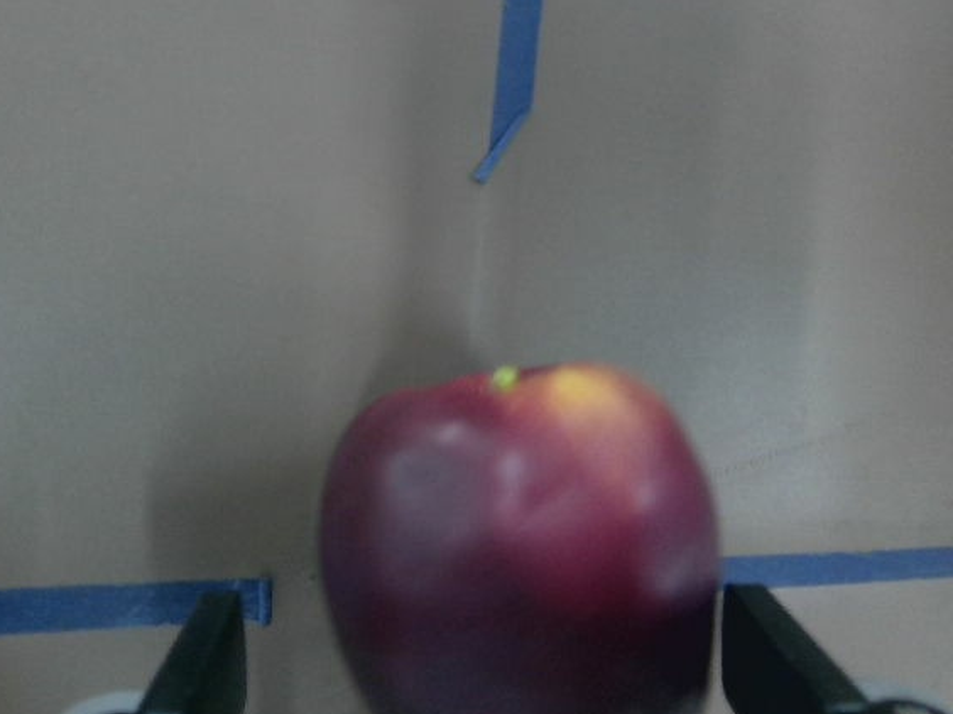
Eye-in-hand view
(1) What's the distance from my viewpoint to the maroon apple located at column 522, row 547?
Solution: 15 cm
